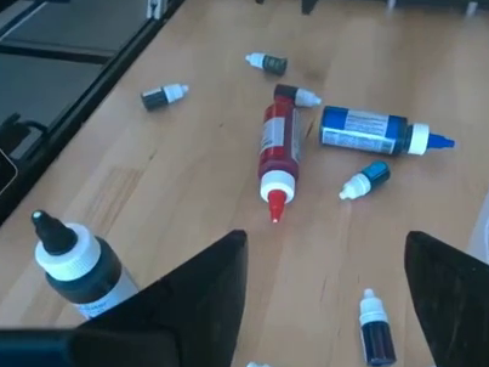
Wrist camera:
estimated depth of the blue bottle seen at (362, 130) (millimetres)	347
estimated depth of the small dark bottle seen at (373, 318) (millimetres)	252
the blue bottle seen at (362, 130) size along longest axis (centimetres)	11.6
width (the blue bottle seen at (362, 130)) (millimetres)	34
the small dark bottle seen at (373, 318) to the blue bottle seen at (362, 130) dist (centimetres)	16.5
